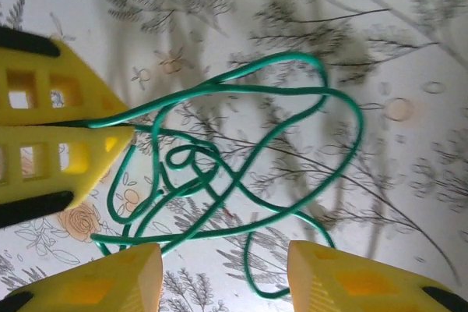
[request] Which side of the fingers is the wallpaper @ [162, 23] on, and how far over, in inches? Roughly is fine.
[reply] About 1 inch left, I think.
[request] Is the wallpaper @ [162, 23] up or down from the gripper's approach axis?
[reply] Shift up.
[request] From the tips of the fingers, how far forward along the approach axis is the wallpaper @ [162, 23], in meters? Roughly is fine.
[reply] 0.07 meters more.
